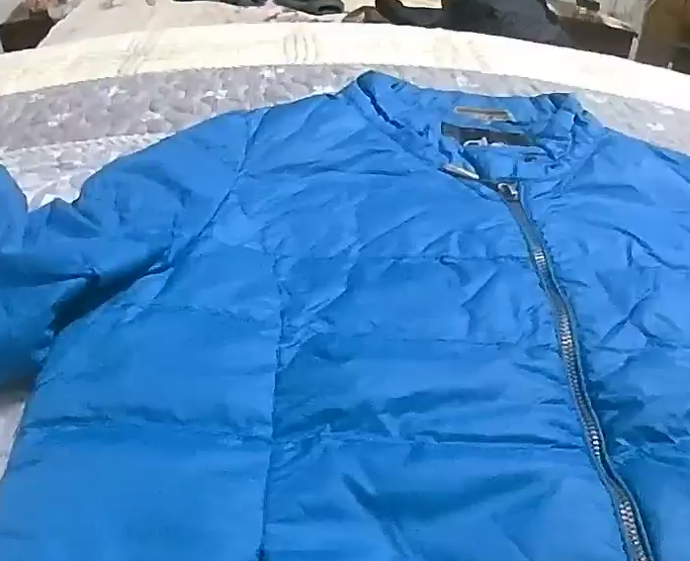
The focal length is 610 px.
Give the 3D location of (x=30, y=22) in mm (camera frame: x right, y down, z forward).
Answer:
(-1300, -1198, 2232)

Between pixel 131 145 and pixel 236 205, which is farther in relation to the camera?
pixel 131 145

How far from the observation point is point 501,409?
224 millimetres

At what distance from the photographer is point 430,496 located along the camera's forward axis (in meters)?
0.191

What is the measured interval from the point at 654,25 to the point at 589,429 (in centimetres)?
303.7

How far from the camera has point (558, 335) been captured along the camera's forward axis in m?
0.268

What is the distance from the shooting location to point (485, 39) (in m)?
0.684

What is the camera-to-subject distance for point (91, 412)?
0.214 metres

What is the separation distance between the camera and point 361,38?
0.646m

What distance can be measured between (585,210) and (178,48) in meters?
0.459

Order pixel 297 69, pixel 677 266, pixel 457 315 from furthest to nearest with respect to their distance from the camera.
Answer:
pixel 297 69 → pixel 677 266 → pixel 457 315

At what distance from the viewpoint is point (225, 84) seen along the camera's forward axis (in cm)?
50.8

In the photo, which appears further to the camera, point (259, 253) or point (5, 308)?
point (259, 253)

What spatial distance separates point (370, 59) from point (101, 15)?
5.729 ft

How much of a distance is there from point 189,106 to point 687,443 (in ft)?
1.376

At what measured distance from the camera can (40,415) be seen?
8.41 inches

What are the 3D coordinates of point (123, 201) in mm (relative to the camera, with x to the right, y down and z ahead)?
(-122, -48, 326)

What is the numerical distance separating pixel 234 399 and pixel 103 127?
31.6 cm

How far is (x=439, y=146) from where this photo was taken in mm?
402

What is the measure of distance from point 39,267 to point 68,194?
140mm

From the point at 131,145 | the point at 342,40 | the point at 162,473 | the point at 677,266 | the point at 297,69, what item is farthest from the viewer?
the point at 342,40

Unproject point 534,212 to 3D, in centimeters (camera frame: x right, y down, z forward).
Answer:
(11.2, -4.4, 35.0)

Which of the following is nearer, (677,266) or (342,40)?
(677,266)
